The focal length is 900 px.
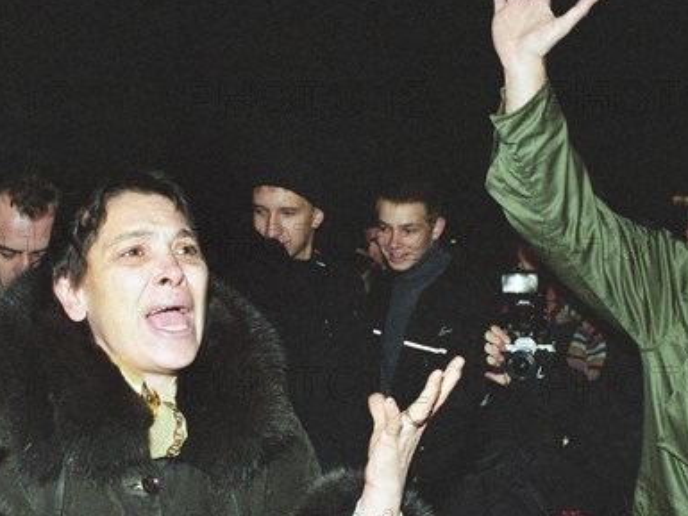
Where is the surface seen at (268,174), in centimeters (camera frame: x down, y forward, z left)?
(-40, 430, 36)

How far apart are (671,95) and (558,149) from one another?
9.83 meters

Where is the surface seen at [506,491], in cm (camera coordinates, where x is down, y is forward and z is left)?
(88, 335, -61)

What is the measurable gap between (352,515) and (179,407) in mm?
548

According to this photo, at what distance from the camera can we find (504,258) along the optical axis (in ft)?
14.4

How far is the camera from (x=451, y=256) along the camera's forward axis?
3.96 metres

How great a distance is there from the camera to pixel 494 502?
3351 mm

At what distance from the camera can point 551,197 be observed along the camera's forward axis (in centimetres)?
250

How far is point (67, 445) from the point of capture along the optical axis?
84.4 inches

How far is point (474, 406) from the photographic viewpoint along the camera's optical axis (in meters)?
3.55

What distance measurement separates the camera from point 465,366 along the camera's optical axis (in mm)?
3635

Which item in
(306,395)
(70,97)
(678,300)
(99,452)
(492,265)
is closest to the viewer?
(99,452)

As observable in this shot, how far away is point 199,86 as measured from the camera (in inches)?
340

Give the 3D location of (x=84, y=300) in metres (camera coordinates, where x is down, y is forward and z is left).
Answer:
(0.11, 2.38, 0.68)

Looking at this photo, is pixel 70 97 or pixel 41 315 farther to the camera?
pixel 70 97

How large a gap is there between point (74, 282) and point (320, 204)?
201cm

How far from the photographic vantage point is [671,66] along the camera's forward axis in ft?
34.7

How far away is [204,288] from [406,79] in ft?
29.5

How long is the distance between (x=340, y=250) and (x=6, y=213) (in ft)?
10.8

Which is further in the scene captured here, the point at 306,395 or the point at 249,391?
the point at 306,395

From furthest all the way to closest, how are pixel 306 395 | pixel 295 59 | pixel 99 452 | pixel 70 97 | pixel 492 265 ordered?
pixel 295 59 > pixel 70 97 > pixel 492 265 > pixel 306 395 > pixel 99 452

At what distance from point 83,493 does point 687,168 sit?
10.6m
